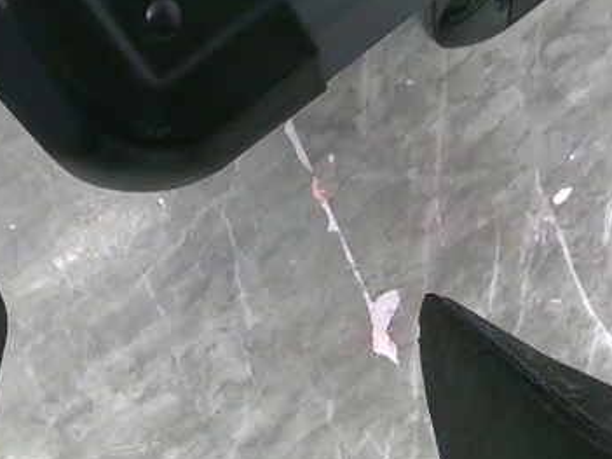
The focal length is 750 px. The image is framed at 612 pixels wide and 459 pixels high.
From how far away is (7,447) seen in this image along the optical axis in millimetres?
259

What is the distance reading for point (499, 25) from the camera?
9.34 inches

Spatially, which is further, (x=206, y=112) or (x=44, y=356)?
(x=44, y=356)

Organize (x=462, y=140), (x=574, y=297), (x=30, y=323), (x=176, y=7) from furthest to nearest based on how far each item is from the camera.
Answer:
(x=574, y=297) → (x=462, y=140) → (x=30, y=323) → (x=176, y=7)

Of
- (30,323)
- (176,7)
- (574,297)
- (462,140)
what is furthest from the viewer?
(574,297)

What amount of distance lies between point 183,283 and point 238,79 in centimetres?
13.9

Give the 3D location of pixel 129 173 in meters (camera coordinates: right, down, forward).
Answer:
(-0.032, -0.010, 0.133)

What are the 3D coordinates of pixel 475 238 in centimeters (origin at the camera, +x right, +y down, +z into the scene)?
(6.3, 0.3, 29.0)

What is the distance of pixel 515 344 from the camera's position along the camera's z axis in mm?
117

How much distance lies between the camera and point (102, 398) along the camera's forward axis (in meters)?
0.264

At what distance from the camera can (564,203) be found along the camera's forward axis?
11.70 inches

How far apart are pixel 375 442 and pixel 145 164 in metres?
0.215

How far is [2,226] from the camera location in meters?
0.229

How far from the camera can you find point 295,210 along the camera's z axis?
26.1 centimetres

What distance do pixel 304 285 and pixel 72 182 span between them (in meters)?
0.091

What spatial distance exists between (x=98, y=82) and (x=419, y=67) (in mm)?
155

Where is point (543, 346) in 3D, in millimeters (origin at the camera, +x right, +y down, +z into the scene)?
(98, 49, 323)

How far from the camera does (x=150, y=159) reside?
13.1cm

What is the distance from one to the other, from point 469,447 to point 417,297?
17.3 centimetres

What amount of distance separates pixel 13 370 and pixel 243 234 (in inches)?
3.59

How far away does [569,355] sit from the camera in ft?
1.081

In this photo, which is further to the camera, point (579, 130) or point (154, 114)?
point (579, 130)

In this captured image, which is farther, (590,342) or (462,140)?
(590,342)
